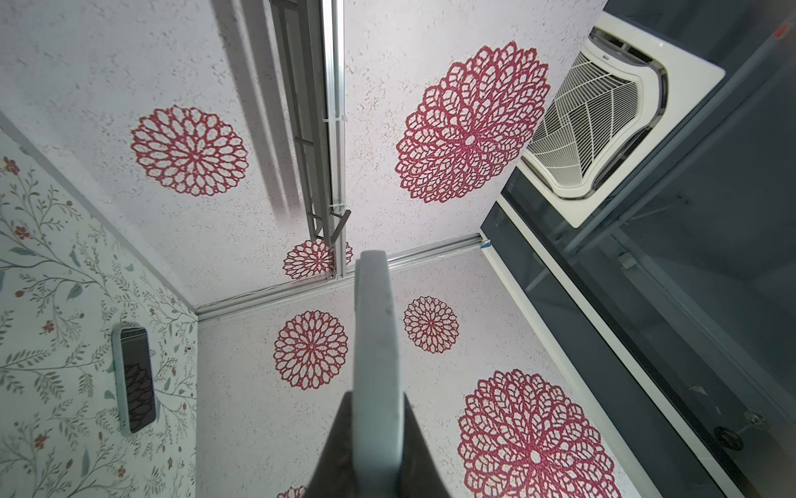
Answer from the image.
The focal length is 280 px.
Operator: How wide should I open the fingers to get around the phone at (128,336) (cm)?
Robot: 5.9 cm
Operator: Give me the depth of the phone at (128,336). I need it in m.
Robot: 0.442 m
